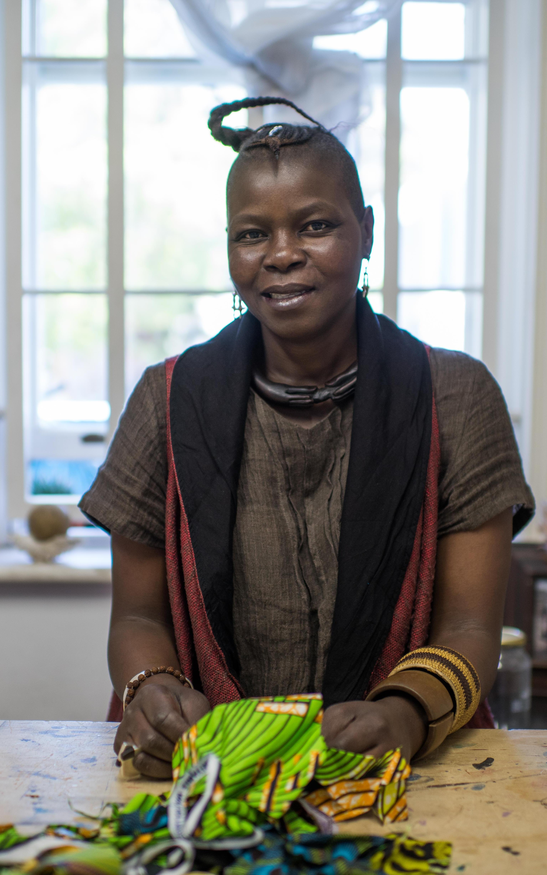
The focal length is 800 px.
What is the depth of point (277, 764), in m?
0.720
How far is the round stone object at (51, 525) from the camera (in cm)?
240.6
